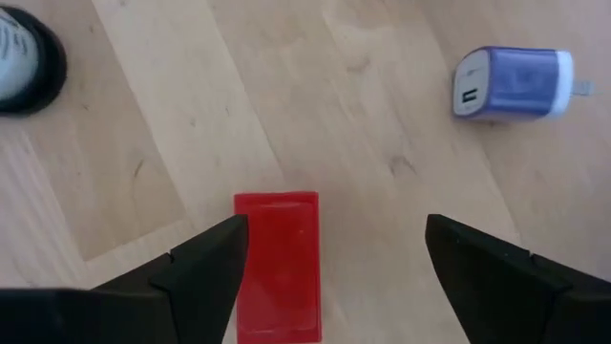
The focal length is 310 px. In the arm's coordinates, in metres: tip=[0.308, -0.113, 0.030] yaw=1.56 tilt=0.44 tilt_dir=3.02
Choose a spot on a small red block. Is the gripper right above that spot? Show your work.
Small red block: pixel (278, 265)
Going straight down, the gripper lands at: (326, 221)
Offset right in the image: about -0.021 m
Offset up in the image: about -0.016 m
Image right, in the arm's axes = (cos(yaw), sin(yaw)) = (cos(1.56), sin(1.56)) = (0.011, 1.000)
Image up, in the arm's axes = (-sin(yaw), cos(yaw)) = (-1.000, 0.011)
Move = offset right * image right + offset up * image up = -0.021 * (0.011, 1.000) + (-0.016) * (-1.000, 0.011) = (0.016, -0.021) m
New position = tip + move = (0.308, -0.113) + (0.016, -0.021) = (0.324, -0.134) m
Length of the move = sqrt(0.016^2 + (-0.021)^2) = 0.026 m
Lined up (within 0.02 m)? 0.026 >= 0.02, so no
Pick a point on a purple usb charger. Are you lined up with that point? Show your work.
Purple usb charger: pixel (513, 83)
Going straight down, the gripper lands at: (326, 221)
Offset right in the image: about 0.070 m
Offset up in the image: about 0.055 m
Image right, in the arm's axes = (cos(yaw), sin(yaw)) = (cos(1.56), sin(1.56)) = (0.011, 1.000)
Image up, in the arm's axes = (-sin(yaw), cos(yaw)) = (-1.000, 0.011)
Move = offset right * image right + offset up * image up = 0.070 * (0.011, 1.000) + 0.055 * (-1.000, 0.011) = (-0.054, 0.071) m
New position = tip + move = (0.308, -0.113) + (-0.054, 0.071) = (0.254, -0.042) m
Length of the move = sqrt((-0.054)^2 + 0.071^2) = 0.089 m
Lined up (within 0.02 m)? 0.089 >= 0.02, so no
